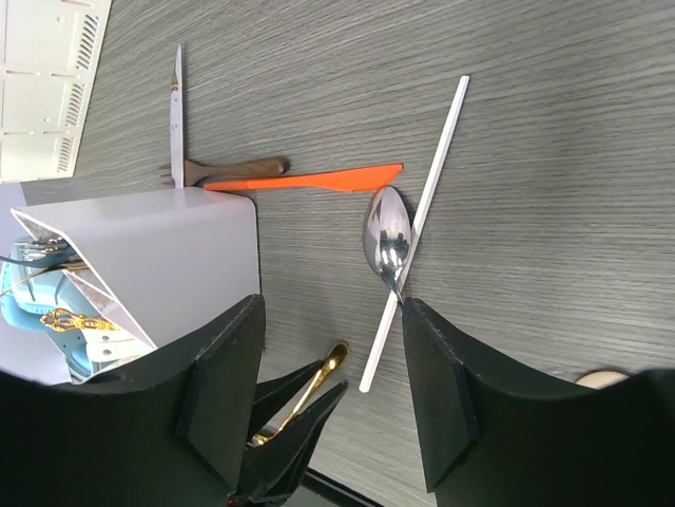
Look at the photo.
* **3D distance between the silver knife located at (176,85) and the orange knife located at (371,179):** 204 mm
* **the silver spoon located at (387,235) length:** 58 mm
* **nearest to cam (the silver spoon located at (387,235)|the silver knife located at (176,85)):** The silver spoon
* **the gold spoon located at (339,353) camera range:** 301 mm
